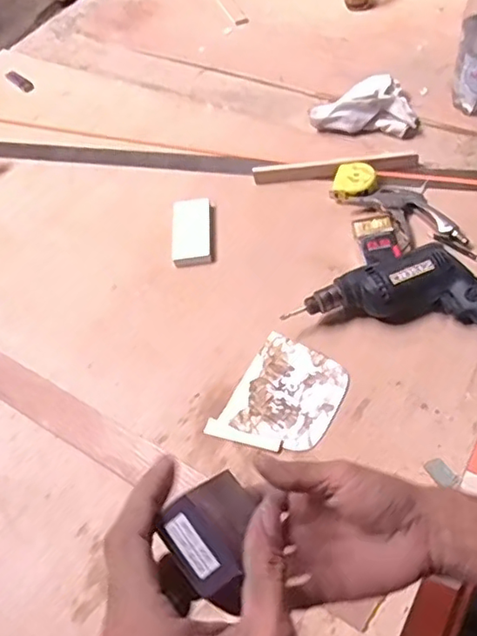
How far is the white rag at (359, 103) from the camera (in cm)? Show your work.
Opposite edges: (309, 113), (419, 121)
Real size ≈ 19.5 cm
Size in the image = √((419 - 309)² + (121 - 113)²) = 110 px
Focal length ≈ 590 px
Distance from the camera = focal length · real size / size in the image = 590 · 19.5 / 110 = 104.6 cm
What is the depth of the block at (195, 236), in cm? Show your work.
Opposite edges: (191, 199), (193, 265)
Real size ≈ 10.4 cm
Size in the image = √((193 - 191)² + (265 - 199)²) = 66 px
Distance from the camera = focal length · real size / size in the image = 590 · 10.4 / 66 = 93.0 cm
